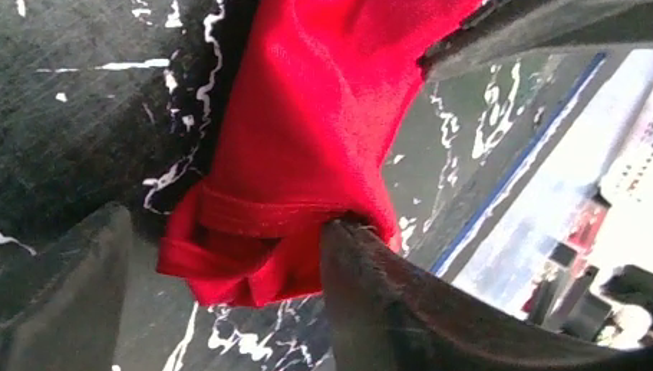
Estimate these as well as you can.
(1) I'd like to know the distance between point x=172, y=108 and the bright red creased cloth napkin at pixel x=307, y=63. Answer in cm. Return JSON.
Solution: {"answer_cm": 3.3}
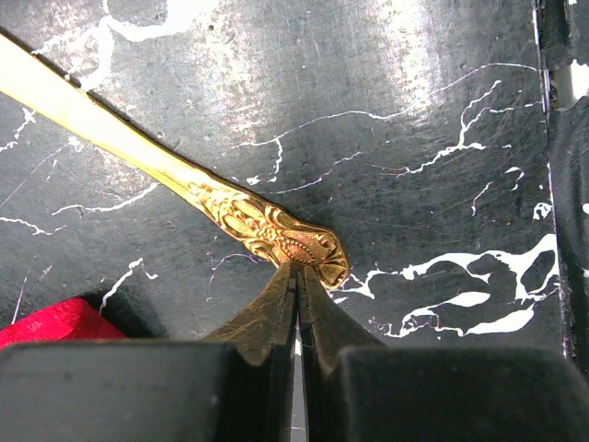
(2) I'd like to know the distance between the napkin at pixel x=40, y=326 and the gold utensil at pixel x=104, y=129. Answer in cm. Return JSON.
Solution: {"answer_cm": 8.5}
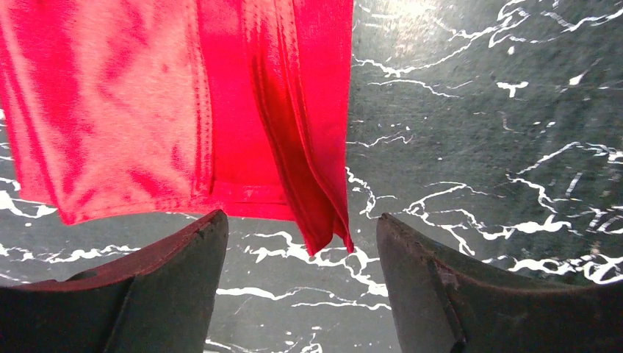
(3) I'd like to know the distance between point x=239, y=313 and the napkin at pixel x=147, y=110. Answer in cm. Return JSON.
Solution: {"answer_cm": 16.5}
